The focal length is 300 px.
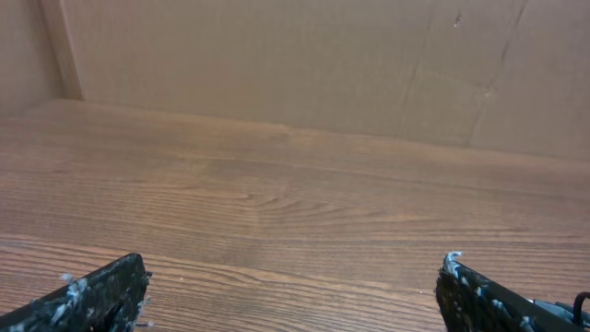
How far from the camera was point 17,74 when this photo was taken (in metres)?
0.553

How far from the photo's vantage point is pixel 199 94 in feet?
2.010

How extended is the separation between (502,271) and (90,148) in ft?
1.956

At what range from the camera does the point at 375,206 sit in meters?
0.409

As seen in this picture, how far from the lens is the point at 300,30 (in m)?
0.538

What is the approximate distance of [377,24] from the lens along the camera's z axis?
1.715 feet

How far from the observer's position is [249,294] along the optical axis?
0.907 feet

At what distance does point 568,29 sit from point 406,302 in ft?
1.809

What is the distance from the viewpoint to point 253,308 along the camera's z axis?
26.5 cm

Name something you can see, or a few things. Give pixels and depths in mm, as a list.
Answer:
- brown cardboard wall (295, 64): 568 mm

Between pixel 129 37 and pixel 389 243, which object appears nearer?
pixel 389 243

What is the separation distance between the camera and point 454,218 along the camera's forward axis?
40.1cm

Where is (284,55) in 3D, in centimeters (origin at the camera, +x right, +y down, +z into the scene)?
(-2.2, -20.7, 56.2)

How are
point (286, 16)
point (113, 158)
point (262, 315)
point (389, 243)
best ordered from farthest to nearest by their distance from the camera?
point (286, 16)
point (113, 158)
point (389, 243)
point (262, 315)

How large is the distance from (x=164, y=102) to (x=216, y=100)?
0.113m

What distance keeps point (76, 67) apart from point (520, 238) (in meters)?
0.826

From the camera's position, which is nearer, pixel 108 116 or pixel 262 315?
pixel 262 315

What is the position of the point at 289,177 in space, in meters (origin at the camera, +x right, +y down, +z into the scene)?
(-0.010, 0.017, 0.452)
